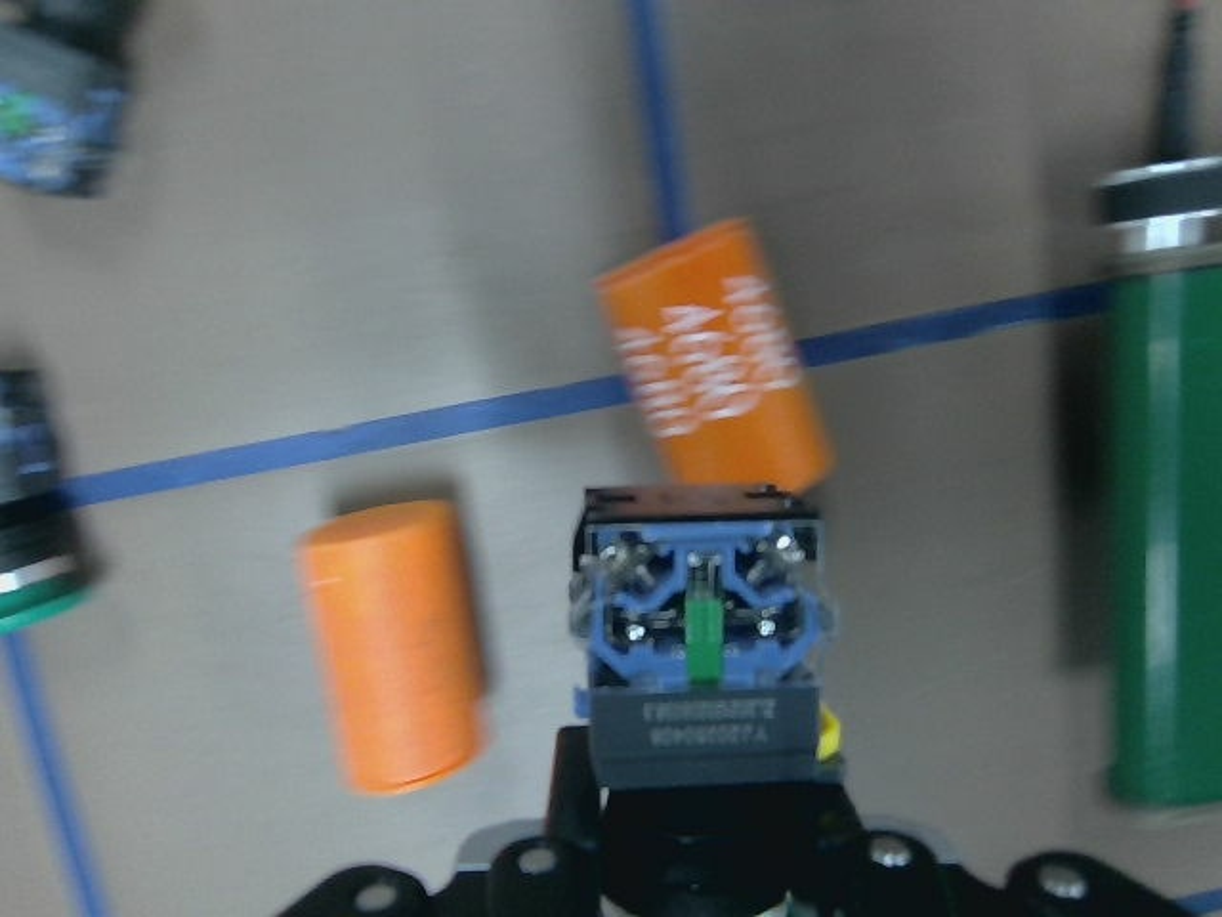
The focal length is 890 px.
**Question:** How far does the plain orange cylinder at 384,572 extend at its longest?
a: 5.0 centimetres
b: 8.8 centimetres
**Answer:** b

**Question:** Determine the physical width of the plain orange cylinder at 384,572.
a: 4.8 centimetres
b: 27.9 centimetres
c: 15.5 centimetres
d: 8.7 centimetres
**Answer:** a

